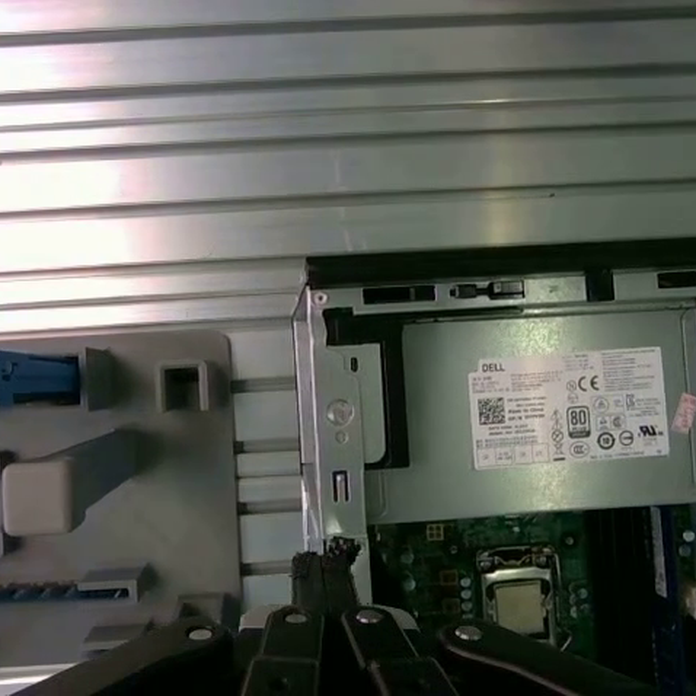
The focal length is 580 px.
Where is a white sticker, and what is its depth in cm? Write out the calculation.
Position in the image: (588, 405)
Edge pixels: (470, 414), (664, 400)
Span in the image = √((664 − 470)² + (414 − 400)²) = 195 px
Physical span ≈ 7.7 cm
Distance from the camera = focal length × physical span ÷ span in the image = 580 × 7.7 ÷ 195 = 22.9 cm
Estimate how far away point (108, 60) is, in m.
0.381
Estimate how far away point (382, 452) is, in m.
0.210
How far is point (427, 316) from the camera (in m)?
0.219
